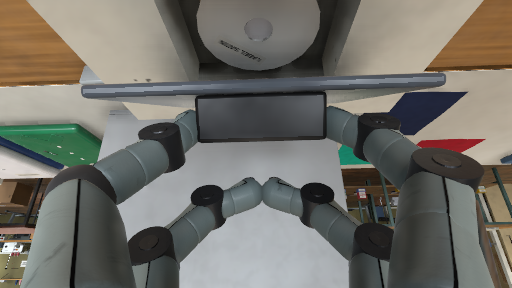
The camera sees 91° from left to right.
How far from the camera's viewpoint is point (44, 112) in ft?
2.00

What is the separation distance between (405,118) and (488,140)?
0.37 metres

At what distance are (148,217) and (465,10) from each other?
1.755ft

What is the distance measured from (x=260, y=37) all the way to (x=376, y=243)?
18.5 centimetres

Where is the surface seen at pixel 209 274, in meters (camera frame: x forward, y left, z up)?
(0.454, 0.083, -0.233)

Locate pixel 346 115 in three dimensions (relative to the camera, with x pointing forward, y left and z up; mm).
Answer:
(112, -40, 13)

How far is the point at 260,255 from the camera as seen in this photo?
0.46 metres

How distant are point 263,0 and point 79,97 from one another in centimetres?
53.7

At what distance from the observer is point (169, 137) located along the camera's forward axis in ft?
0.32

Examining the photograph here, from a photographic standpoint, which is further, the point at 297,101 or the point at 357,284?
the point at 297,101

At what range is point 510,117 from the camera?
66.4cm

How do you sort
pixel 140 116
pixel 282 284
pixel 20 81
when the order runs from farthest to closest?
pixel 20 81, pixel 282 284, pixel 140 116

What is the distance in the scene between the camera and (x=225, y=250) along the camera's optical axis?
0.47m

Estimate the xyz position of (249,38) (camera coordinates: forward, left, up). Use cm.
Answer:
(21.8, 0.6, 9.1)

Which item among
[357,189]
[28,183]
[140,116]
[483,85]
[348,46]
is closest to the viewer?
[348,46]

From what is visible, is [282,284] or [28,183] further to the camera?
[28,183]

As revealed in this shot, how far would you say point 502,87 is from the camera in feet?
1.78

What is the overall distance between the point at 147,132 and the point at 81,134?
699mm

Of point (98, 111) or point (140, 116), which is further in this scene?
point (98, 111)

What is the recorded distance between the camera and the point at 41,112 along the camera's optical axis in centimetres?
60.9

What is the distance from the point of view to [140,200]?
1.681ft

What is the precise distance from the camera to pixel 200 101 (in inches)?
4.51

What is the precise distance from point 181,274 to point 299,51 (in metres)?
0.42
